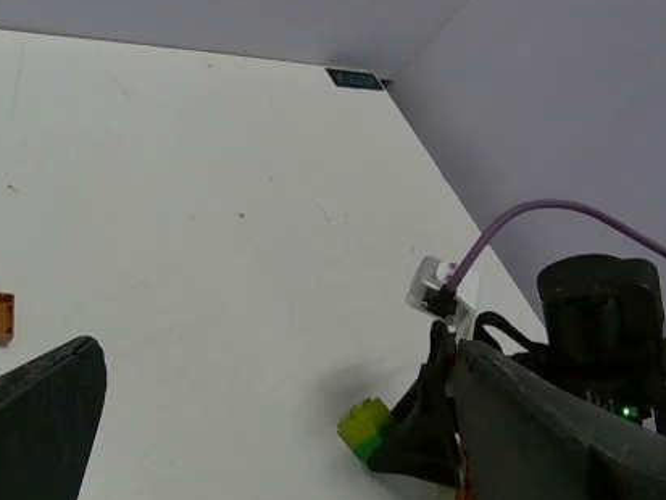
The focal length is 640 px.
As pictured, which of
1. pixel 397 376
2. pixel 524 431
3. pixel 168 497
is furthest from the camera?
pixel 397 376

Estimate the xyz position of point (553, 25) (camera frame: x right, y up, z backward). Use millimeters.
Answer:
(284, 289, -843)

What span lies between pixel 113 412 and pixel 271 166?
335 millimetres

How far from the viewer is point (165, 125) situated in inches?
23.97

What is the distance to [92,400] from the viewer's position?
0.139m

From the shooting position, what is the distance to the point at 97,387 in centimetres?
14.3

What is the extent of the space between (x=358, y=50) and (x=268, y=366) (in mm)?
529

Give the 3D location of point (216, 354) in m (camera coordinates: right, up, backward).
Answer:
(-0.092, -0.082, -0.495)

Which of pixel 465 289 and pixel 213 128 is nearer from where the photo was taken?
pixel 465 289

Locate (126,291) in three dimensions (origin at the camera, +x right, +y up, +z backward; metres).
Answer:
(-0.158, -0.032, -0.477)

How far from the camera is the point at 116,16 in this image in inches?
23.97

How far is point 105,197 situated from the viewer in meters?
0.516

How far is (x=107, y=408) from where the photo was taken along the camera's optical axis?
0.415 m

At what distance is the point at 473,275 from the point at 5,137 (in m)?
0.375

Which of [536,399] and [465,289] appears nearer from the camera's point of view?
[536,399]

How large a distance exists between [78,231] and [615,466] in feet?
1.534

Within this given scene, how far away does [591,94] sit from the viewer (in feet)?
2.699

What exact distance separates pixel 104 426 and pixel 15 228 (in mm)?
161

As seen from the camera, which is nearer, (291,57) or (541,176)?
(291,57)

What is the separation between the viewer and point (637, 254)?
0.809m

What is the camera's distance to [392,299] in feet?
2.204

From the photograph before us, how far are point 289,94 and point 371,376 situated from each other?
0.370 meters

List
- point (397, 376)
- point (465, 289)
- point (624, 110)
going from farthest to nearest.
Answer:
point (624, 110) → point (397, 376) → point (465, 289)
